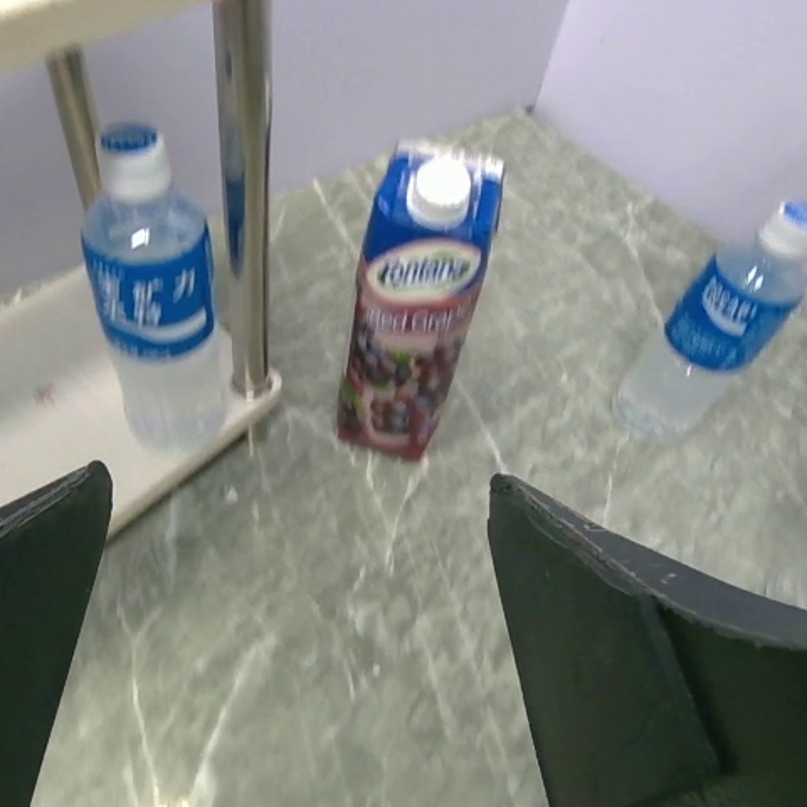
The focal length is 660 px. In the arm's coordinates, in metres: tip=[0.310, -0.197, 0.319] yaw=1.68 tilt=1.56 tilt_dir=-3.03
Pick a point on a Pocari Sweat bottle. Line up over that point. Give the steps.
Pocari Sweat bottle: at (747, 293)
Going straight down, the gripper lands at: (278, 758)
Gap right in the picture: about 0.283 m
Gap up in the picture: about 0.245 m
Picture right, in the arm's axes = (cos(yaw), sin(yaw)) = (cos(1.68), sin(1.68)) = (-0.109, 0.994)
Picture up, in the arm's axes = (-sin(yaw), cos(yaw)) = (-0.994, -0.109)
Move = gap right * picture right + gap up * picture up = 0.283 * (-0.109, 0.994) + 0.245 * (-0.994, -0.109) = (-0.274, 0.255) m
Target = tip + move = (0.310, -0.197) + (-0.274, 0.255) = (0.036, 0.058) m
Distance to move = sqrt((-0.274)^2 + 0.255^2) = 0.374 m
Lined up to begin with (within 0.02 m)? 0.374 >= 0.02, so no
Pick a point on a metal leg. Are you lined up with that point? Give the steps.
Metal leg: at (242, 143)
Going straight down, the gripper lands at: (278, 758)
Gap right in the picture: about -0.033 m
Gap up in the picture: about 0.210 m
Picture right, in the arm's axes = (cos(yaw), sin(yaw)) = (cos(1.68), sin(1.68)) = (-0.109, 0.994)
Picture up, in the arm's axes = (-sin(yaw), cos(yaw)) = (-0.994, -0.109)
Move = gap right * picture right + gap up * picture up = -0.033 * (-0.109, 0.994) + 0.210 * (-0.994, -0.109) = (-0.205, -0.056) m
Target = tip + move = (0.310, -0.197) + (-0.205, -0.056) = (0.105, -0.253) m
Distance to move = sqrt((-0.205)^2 + (-0.056)^2) = 0.213 m
Lined up (within 0.02 m)? 0.213 >= 0.02, so no
